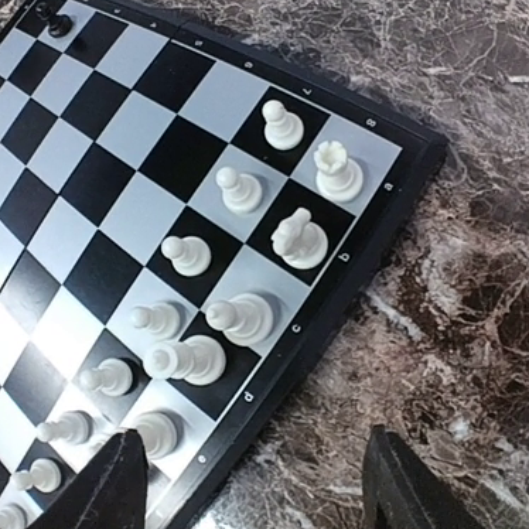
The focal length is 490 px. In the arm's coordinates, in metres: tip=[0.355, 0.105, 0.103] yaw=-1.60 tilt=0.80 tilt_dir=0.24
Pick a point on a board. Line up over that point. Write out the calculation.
Board: at (78, 150)
Going straight down, the gripper lands at: (319, 414)
Error right in the picture ≈ -0.111 m
Error up in the picture ≈ 0.122 m
Picture right, in the arm's axes = (cos(yaw), sin(yaw)) = (cos(-1.60), sin(-1.60)) = (-0.029, -1.000)
Picture up, in the arm's axes = (-sin(yaw), cos(yaw)) = (1.000, -0.029)
Move = error right × picture right + error up × picture up = -0.111 × (-0.029, -1.000) + 0.122 × (1.000, -0.029) = (0.125, 0.107) m
Target = tip + move = (0.355, 0.105) + (0.125, 0.107) = (0.480, 0.212) m
Distance to move = √(0.125² + 0.107²) = 0.165 m
Lined up to begin with (within 0.02 m)? 0.165 ≥ 0.02, so no
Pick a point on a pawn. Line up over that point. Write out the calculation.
Pawn: at (242, 190)
Going straight down, the gripper lands at: (319, 414)
Error right in the picture ≈ -0.023 m
Error up in the picture ≈ 0.086 m
Picture right, in the arm's axes = (cos(yaw), sin(yaw)) = (cos(-1.60), sin(-1.60)) = (-0.029, -1.000)
Picture up, in the arm's axes = (-sin(yaw), cos(yaw)) = (1.000, -0.029)
Move = error right × picture right + error up × picture up = -0.023 × (-0.029, -1.000) + 0.086 × (1.000, -0.029) = (0.087, 0.021) m
Target = tip + move = (0.355, 0.105) + (0.087, 0.021) = (0.442, 0.126) m
Distance to move = √(0.087² + 0.021²) = 0.089 m
Lined up to begin with (within 0.02 m)? 0.089 ≥ 0.02, so no
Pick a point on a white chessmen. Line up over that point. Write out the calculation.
White chessmen: at (299, 239)
Going straight down, the gripper lands at: (319, 414)
Error right in the picture ≈ 0.001 m
Error up in the picture ≈ 0.061 m
Picture right, in the arm's axes = (cos(yaw), sin(yaw)) = (cos(-1.60), sin(-1.60)) = (-0.029, -1.000)
Picture up, in the arm's axes = (-sin(yaw), cos(yaw)) = (1.000, -0.029)
Move = error right × picture right + error up × picture up = 0.001 × (-0.029, -1.000) + 0.061 × (1.000, -0.029) = (0.061, -0.003) m
Target = tip + move = (0.355, 0.105) + (0.061, -0.003) = (0.416, 0.102) m
Distance to move = √(0.061² + (-0.003)²) = 0.061 m
Lined up to begin with (within 0.02 m)? 0.061 ≥ 0.02, so no
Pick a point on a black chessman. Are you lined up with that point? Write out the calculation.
Black chessman: at (60, 26)
Going straight down, the gripper lands at: (319, 414)
Error right in the picture ≈ -0.135 m
Error up in the picture ≈ 0.204 m
Picture right, in the arm's axes = (cos(yaw), sin(yaw)) = (cos(-1.60), sin(-1.60)) = (-0.029, -1.000)
Picture up, in the arm's axes = (-sin(yaw), cos(yaw)) = (1.000, -0.029)
Move = error right × picture right + error up × picture up = -0.135 × (-0.029, -1.000) + 0.204 × (1.000, -0.029) = (0.208, 0.129) m
Target = tip + move = (0.355, 0.105) + (0.208, 0.129) = (0.563, 0.234) m
Distance to move = √(0.208² + 0.129²) = 0.245 m
Lined up (within 0.02 m)? 0.245 ≥ 0.02, so no
